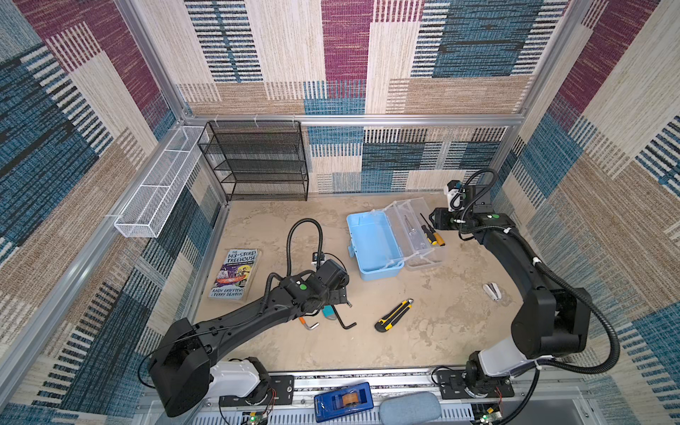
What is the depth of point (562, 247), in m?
0.82
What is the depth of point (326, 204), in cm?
120.3
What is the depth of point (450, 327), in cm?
85.8
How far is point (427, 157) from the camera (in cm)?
113.6
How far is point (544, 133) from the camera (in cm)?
87.7
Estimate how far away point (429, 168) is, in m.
1.18
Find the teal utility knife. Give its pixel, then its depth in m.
(328, 312), 0.885 m
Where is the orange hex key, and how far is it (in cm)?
(302, 319), 87.2 cm
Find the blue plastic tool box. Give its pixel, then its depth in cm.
(374, 243), 106.5 cm
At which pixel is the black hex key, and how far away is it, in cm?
(353, 324), 86.5 cm
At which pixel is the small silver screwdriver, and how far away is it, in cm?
(412, 231), 95.1 cm
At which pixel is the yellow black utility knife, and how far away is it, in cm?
(386, 323), 85.4 cm
